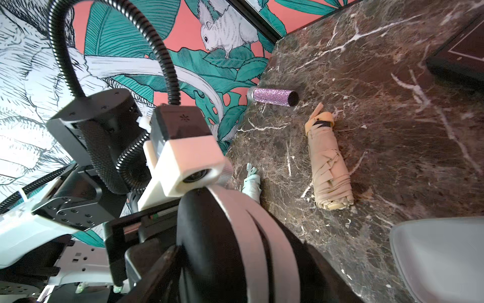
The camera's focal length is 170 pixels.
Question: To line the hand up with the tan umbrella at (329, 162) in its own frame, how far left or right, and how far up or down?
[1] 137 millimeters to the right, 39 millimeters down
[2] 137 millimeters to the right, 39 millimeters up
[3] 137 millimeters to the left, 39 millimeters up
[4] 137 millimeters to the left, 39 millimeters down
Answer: 1

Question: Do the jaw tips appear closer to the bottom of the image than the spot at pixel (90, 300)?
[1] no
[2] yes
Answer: 1

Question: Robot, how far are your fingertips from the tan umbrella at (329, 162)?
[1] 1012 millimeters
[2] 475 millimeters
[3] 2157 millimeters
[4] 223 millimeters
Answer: 4

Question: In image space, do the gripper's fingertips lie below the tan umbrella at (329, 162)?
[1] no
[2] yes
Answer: 2

